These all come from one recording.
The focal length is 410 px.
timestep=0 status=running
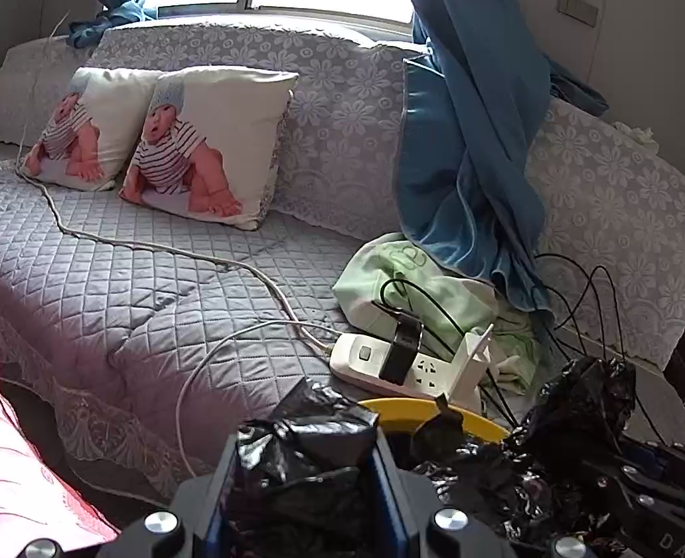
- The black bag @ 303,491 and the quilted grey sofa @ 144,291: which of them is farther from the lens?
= quilted grey sofa
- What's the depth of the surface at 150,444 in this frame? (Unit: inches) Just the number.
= 18.4
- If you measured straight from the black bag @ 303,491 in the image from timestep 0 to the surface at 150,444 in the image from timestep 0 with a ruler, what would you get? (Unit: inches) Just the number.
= 19.2
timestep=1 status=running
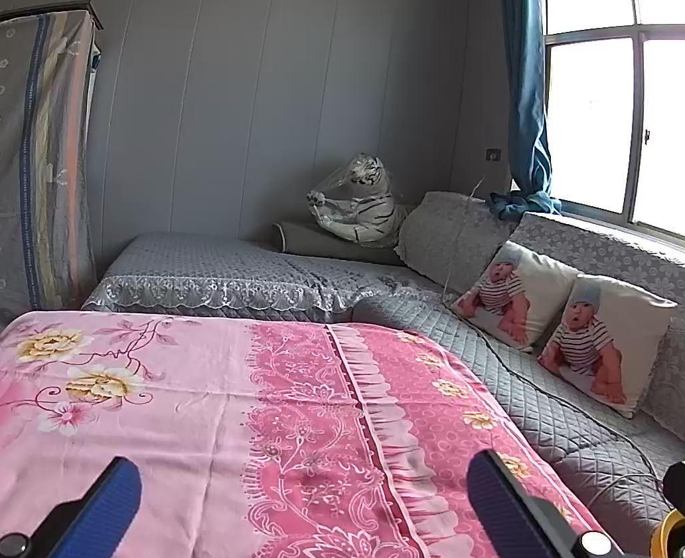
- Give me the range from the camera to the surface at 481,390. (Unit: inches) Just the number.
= 23.8
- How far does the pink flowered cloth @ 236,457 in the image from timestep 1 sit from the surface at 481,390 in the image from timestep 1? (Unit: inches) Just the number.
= 16.3
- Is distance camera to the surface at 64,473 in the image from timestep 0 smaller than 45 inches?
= Yep
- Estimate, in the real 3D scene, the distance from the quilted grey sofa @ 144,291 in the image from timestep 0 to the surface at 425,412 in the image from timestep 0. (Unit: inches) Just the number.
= 17.0
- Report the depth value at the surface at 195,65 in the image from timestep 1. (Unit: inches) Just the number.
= 77.7
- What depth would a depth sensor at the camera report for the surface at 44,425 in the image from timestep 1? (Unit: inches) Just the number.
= 12.0
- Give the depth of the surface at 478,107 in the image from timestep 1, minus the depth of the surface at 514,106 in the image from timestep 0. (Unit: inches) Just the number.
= 68.7
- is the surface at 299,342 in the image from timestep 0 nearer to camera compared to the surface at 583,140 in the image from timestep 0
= Yep
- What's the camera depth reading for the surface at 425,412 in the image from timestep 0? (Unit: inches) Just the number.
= 12.4
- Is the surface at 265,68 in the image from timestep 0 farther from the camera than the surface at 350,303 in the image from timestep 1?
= Nope
